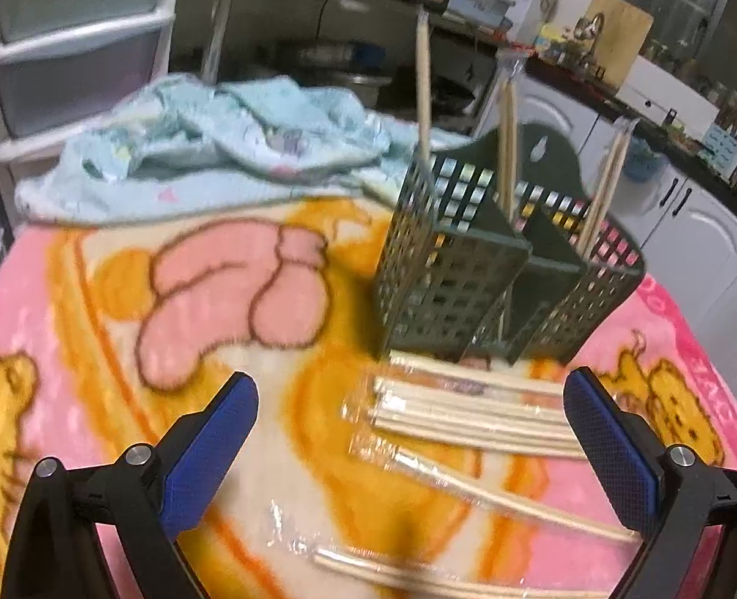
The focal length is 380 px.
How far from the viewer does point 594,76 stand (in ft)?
4.417

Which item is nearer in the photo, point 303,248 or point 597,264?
point 597,264

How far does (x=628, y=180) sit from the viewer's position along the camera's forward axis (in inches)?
43.10

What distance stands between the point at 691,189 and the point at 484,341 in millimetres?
1325

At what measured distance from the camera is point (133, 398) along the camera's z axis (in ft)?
0.597

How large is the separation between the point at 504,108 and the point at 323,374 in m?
0.203

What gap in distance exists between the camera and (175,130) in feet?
1.093

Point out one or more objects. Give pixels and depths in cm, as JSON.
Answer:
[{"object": "crumpled pale blue towel", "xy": [210, 143], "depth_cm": 32.3}]

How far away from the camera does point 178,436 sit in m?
0.080

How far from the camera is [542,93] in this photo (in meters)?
1.167

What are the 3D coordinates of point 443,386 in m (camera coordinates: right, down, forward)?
(0.050, 0.059, 0.245)

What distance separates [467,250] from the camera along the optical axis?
195mm

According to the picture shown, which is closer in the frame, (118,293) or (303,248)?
(118,293)

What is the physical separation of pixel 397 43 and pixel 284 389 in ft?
4.893

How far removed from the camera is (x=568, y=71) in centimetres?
139.6

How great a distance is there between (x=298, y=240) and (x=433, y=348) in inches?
5.68

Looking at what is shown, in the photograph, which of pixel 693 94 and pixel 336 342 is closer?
pixel 336 342

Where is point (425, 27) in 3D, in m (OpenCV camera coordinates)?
(0.030, -0.161, 0.180)
